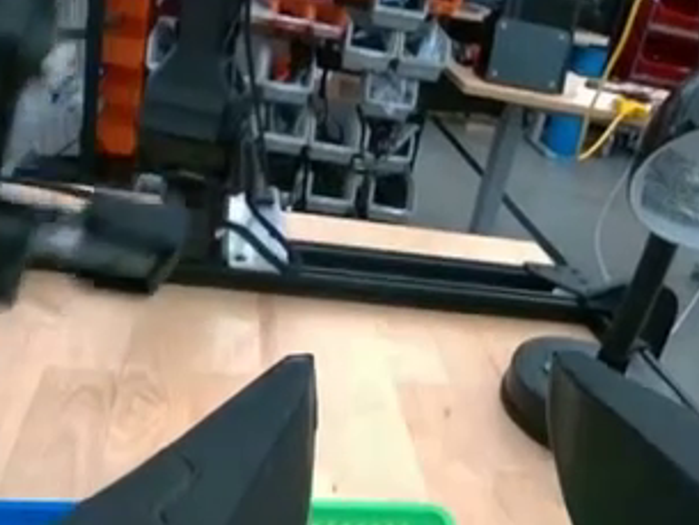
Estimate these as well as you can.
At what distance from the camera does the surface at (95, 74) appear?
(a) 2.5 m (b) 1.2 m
(a)
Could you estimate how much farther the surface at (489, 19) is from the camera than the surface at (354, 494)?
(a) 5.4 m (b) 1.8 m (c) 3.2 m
(b)
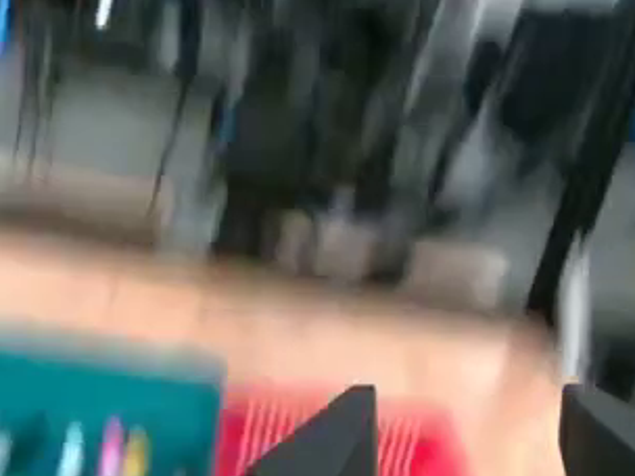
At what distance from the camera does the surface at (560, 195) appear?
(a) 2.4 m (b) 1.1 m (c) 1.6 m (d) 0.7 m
(d)
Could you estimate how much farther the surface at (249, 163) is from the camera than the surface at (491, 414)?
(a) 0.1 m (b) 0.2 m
(b)
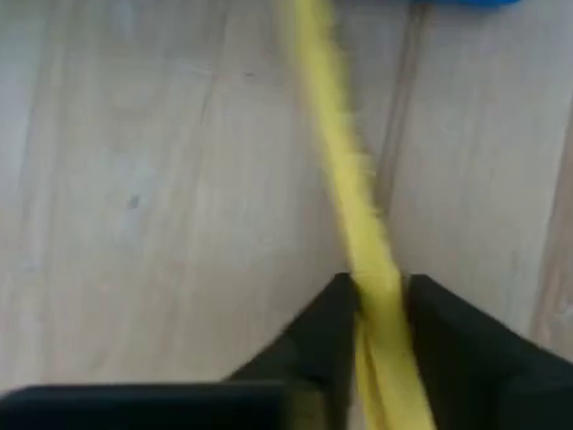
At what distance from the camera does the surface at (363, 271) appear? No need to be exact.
0.1 m
